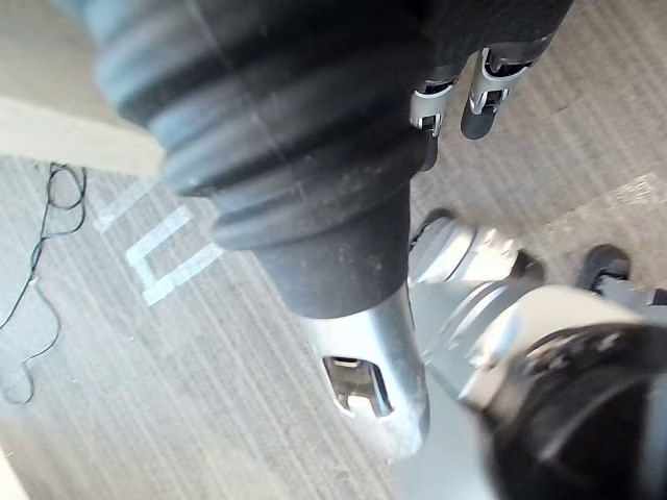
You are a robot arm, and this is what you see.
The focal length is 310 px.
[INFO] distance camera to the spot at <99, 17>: 0.046 m
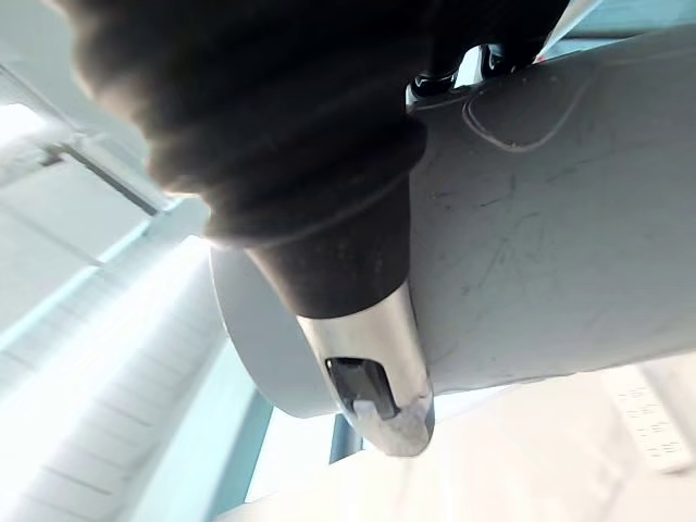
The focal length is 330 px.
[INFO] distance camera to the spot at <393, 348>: 0.074 m
